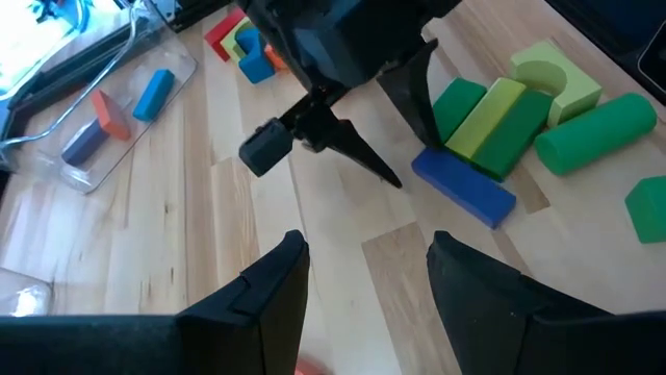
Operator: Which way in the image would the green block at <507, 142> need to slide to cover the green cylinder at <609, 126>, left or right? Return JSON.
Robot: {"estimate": "right"}
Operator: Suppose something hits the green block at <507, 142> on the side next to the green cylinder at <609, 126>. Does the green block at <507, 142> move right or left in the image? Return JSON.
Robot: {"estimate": "left"}
